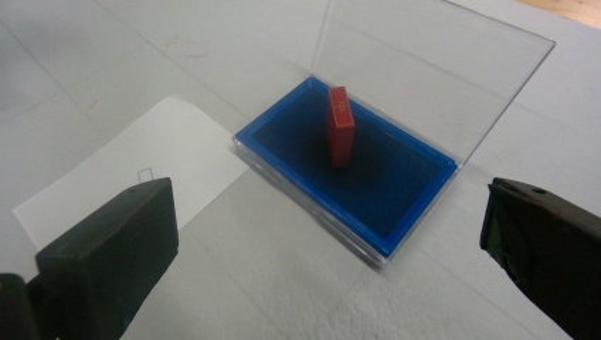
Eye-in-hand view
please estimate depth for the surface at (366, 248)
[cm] Approximately 18.5 centimetres.
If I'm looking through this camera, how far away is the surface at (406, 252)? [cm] Approximately 19.0 centimetres.
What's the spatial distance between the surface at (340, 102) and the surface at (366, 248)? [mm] Approximately 88 millimetres.
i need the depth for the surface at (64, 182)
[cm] Approximately 23.0 centimetres.
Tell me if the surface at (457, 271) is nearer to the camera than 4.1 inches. No.
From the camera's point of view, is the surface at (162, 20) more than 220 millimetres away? Yes.
